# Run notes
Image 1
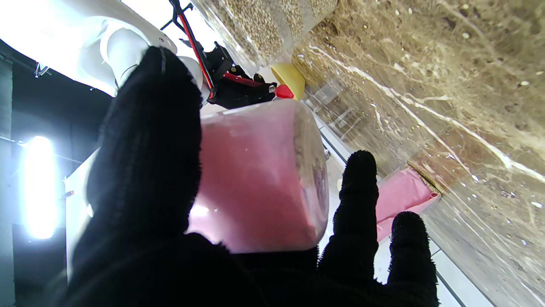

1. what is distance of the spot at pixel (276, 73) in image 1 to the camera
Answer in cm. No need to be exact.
46 cm
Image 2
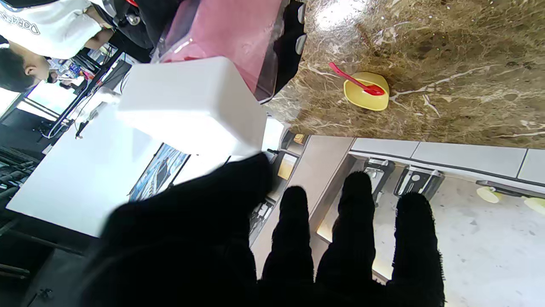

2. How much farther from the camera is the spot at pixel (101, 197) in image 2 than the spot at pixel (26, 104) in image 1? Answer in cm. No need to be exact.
106 cm
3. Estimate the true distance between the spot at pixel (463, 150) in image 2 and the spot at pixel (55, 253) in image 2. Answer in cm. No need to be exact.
509 cm
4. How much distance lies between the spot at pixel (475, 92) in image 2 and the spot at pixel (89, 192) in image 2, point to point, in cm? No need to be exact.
413 cm
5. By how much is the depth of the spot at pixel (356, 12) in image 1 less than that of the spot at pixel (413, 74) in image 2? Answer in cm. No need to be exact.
24 cm
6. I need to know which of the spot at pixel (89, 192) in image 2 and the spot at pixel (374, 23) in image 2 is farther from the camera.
the spot at pixel (89, 192) in image 2
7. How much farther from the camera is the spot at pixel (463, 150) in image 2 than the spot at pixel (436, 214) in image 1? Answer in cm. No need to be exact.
28 cm
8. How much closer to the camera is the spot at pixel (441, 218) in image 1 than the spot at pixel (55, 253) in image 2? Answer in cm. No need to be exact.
321 cm
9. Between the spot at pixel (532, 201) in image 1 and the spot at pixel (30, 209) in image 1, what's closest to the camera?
the spot at pixel (532, 201) in image 1
